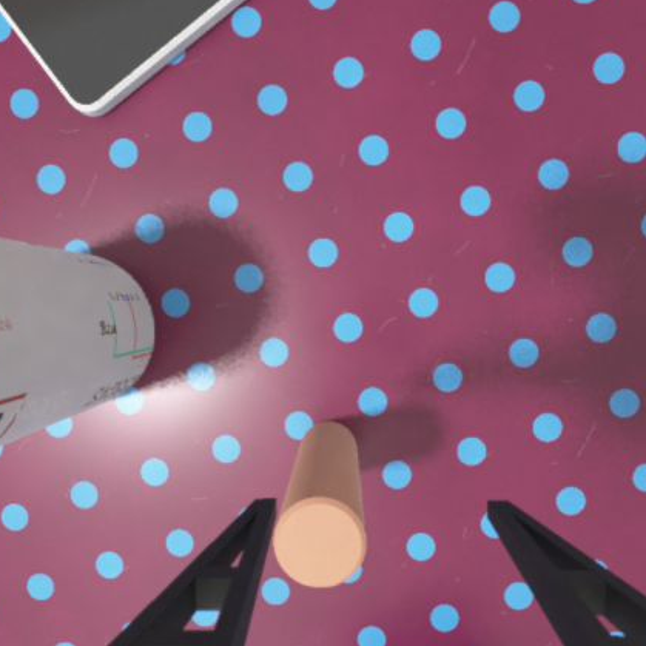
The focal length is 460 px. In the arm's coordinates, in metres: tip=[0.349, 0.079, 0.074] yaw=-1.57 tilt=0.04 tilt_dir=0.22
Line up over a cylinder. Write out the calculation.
Cylinder: pixel (323, 511)
Spot straight below the gripper: (362, 410)
Error right in the picture ≈ -0.014 m
Error up in the picture ≈ -0.008 m
Picture right, in the arm's axes = (cos(yaw), sin(yaw)) = (cos(-1.57), sin(-1.57)) = (0.001, -1.000)
Picture up, in the arm's axes = (-sin(yaw), cos(yaw)) = (1.000, 0.001)
Move = error right * picture right + error up * picture up = -0.014 * (0.001, -1.000) + (-0.008) * (1.000, 0.001) = (-0.008, 0.014) m
New position = tip + move = (0.349, 0.079) + (-0.008, 0.014) = (0.341, 0.093) m
Distance to move = sqrt((-0.008)^2 + 0.014^2) = 0.016 m
Already lined up (within 0.02 m)? 0.016 < 0.02, so yes
